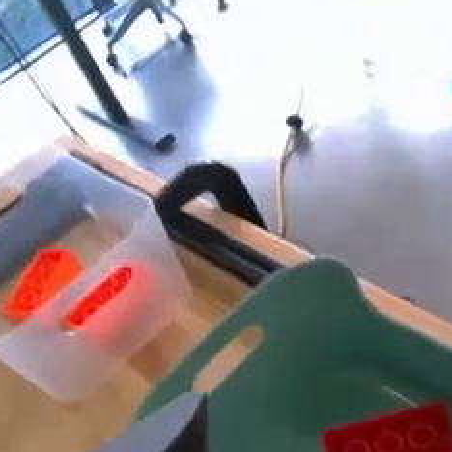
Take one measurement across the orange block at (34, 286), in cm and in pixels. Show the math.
Real size: about 7.3 cm
Endpoints: (5, 316), (71, 251)
Apparent size = sqrt((71 - 5)^2 + (316 - 251)^2) = 93 px
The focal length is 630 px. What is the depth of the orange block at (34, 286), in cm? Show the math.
Depth = focal length * real size / apparent size = 630 * 7.3 / 93 = 49.5 cm
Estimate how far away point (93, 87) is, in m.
2.609
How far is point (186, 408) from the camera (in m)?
0.096
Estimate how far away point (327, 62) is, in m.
2.465
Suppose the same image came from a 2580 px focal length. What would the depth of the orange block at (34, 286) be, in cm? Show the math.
Depth = focal length * real size / apparent size = 2580 * 7.3 / 93 = 202.5 cm
